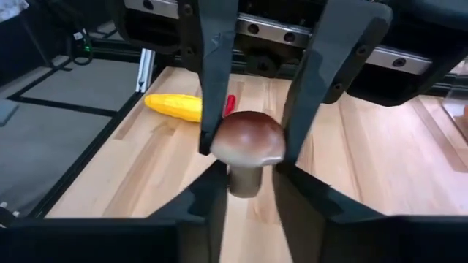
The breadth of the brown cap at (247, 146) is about 2.5 cm.
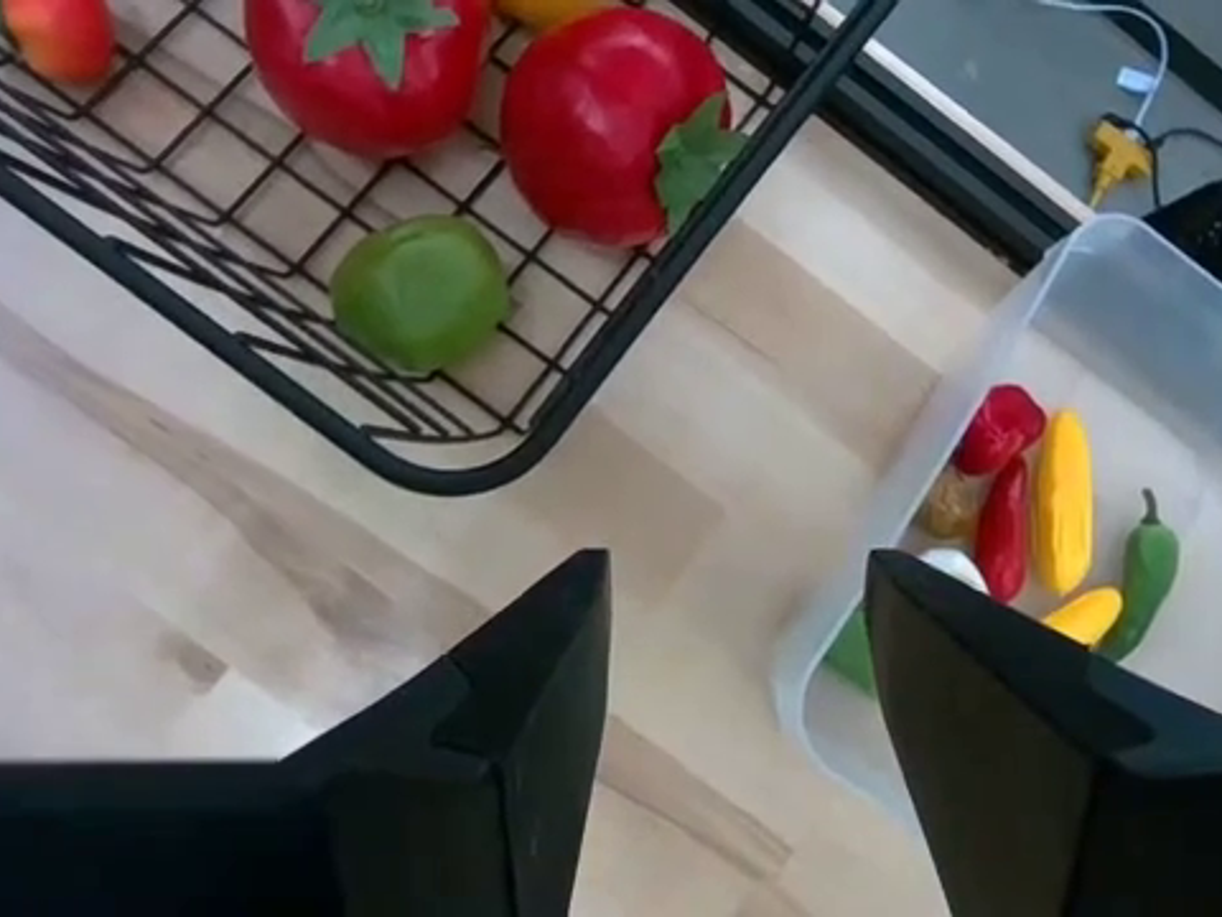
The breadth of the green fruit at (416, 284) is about 4.9 cm.
